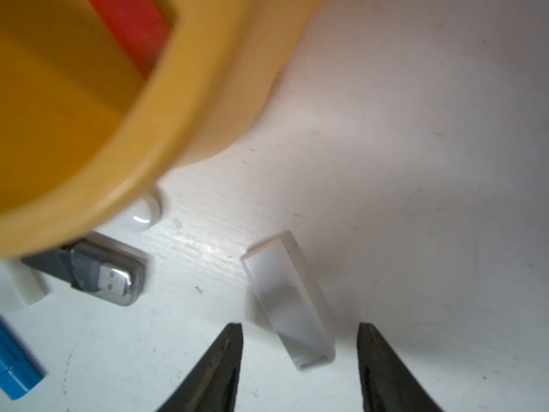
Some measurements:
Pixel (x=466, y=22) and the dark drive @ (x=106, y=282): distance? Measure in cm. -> 16.3
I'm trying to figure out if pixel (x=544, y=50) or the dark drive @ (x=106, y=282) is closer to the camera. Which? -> pixel (x=544, y=50)
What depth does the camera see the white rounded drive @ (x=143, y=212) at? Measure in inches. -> 4.0
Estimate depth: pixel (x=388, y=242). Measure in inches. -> 3.5
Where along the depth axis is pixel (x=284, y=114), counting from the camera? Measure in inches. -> 3.3
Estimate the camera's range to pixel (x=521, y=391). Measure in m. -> 0.093
